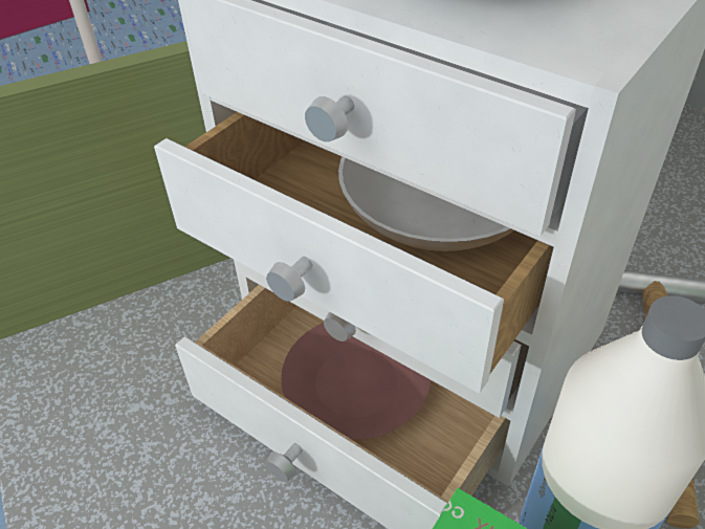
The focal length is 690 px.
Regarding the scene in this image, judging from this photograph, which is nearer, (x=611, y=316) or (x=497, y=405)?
(x=497, y=405)

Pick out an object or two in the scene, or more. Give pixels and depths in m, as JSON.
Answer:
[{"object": "bottle", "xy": [625, 440], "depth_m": 0.372}, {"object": "plate", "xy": [351, 384], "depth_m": 0.674}]

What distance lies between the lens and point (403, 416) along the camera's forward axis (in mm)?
633

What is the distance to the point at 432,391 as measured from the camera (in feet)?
2.201

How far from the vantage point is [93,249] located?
2.407 feet

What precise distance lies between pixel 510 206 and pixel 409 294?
3.18 inches

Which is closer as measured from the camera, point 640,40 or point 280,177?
point 640,40

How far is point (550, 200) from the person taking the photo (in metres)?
0.384

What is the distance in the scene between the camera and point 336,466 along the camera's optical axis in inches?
22.18

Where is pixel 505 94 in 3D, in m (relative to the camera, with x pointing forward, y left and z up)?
(0.359, -0.080, 0.089)

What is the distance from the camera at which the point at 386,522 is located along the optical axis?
0.571 metres

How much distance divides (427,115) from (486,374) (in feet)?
0.541

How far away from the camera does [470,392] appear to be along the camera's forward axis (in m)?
0.540

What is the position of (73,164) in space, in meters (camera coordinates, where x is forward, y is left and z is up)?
(0.662, 0.264, 0.094)

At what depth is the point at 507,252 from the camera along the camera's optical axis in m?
0.527

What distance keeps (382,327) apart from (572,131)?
0.177 meters

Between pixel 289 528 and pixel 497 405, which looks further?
pixel 289 528

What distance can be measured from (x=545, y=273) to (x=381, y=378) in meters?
0.259
